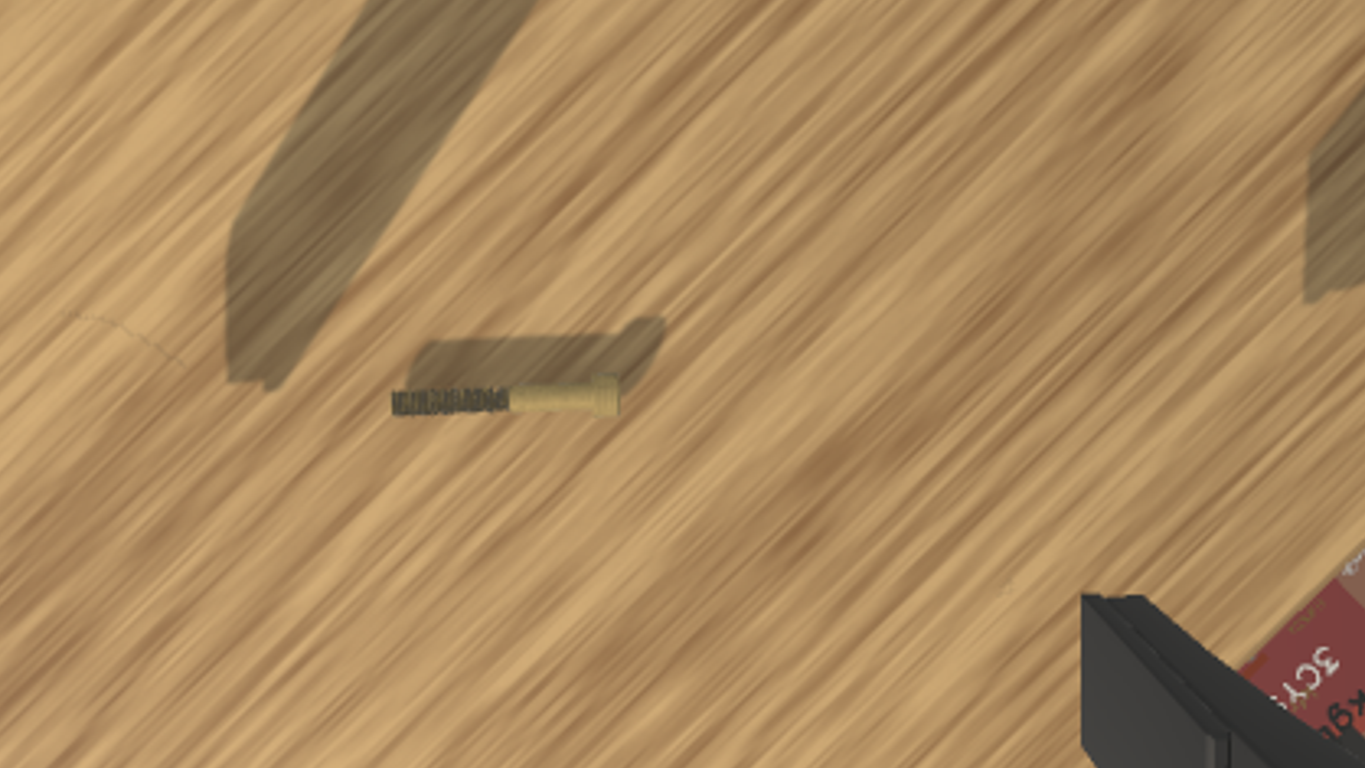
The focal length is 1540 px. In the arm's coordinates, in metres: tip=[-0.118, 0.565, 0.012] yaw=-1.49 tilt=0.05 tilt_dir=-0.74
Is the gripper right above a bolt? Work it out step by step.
Bolt: pixel (517, 400)
Where the gripper would land: (546, 613)
Gap right in the picture ≈ -0.002 m
Gap up in the picture ≈ 0.024 m
Picture right, in the arm's axes = (cos(yaw), sin(yaw)) = (cos(-1.49), sin(-1.49)) = (0.081, -0.997)
Picture up, in the arm's axes = (-sin(yaw), cos(yaw)) = (0.997, 0.081)
Move = gap right × picture right + gap up × picture up = -0.002 × (0.081, -0.997) + 0.024 × (0.997, 0.081) = (0.024, 0.004) m
Goal = tip + move = (-0.118, 0.565) + (0.024, 0.004) = (-0.094, 0.569) m
Length of the move = √(0.024² + 0.004²) = 0.024 m
Lined up (within 0.02 m)? 0.024 ≥ 0.02, so no
